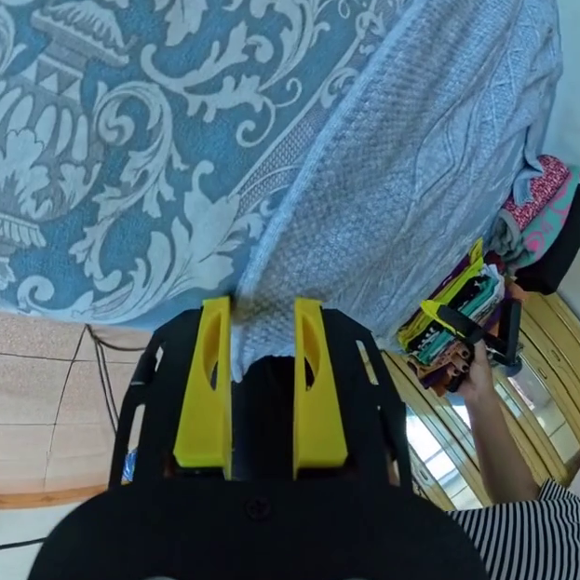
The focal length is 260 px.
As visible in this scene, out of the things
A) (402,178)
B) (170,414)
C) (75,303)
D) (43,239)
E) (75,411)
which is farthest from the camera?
(75,411)

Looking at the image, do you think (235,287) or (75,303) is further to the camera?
(235,287)

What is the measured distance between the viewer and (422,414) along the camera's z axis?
1.71 meters

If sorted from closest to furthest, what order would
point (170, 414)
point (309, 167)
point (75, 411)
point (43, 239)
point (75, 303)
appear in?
1. point (170, 414)
2. point (43, 239)
3. point (75, 303)
4. point (309, 167)
5. point (75, 411)

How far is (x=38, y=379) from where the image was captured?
750 millimetres

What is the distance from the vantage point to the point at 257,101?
131mm

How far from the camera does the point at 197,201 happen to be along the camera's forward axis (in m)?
0.15

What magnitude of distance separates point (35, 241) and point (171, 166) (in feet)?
0.28

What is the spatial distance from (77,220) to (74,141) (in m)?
0.04

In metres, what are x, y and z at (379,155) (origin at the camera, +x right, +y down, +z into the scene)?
(0.083, -0.121, 0.215)

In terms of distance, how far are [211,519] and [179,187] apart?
0.503ft

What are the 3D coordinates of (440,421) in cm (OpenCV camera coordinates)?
(116.7, 95.3, 164.8)

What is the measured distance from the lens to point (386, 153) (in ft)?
0.71

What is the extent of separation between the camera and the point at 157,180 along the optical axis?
0.13 m

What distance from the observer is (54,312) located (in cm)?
12.4

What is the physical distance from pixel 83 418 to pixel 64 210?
66.82 inches

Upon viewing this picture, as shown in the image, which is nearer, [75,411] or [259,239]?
[259,239]

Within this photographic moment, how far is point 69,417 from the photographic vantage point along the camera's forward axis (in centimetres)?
103.1

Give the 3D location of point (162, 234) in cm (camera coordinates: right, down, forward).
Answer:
(-7.8, -3.6, 14.7)

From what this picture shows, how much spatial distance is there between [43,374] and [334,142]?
4.315ft

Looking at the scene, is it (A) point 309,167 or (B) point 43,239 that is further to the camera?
(A) point 309,167

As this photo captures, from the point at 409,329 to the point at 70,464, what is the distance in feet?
8.53

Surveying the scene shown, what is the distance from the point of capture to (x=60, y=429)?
103.5cm
